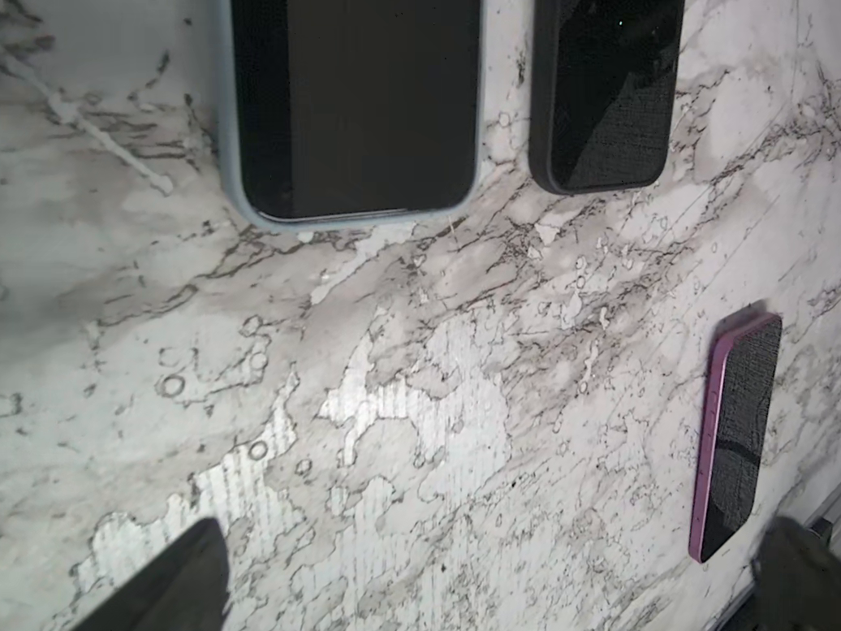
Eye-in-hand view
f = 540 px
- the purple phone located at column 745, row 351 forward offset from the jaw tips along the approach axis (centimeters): 20.2
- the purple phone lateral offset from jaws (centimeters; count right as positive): 15.8
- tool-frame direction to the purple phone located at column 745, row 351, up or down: down
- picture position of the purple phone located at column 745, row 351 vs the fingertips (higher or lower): higher
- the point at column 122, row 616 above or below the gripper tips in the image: below
